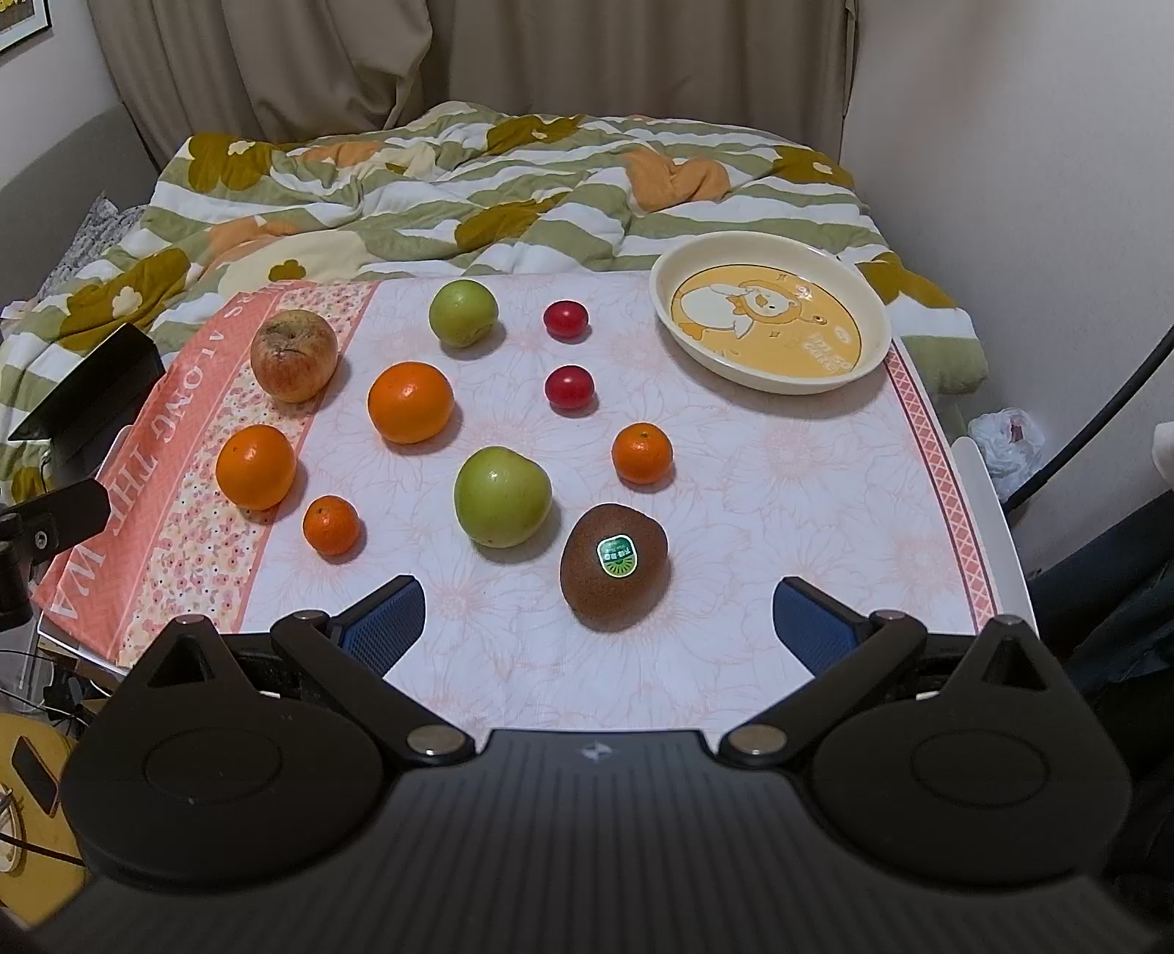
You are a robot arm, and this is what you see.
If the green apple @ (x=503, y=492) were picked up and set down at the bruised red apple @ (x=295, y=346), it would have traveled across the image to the left.
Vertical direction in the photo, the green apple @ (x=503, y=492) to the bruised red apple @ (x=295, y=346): up.
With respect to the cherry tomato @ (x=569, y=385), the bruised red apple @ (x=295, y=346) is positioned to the left in the frame.
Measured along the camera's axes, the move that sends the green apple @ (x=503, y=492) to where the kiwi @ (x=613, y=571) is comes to 5.7 cm to the right, 3.8 cm down and 1.9 cm back.
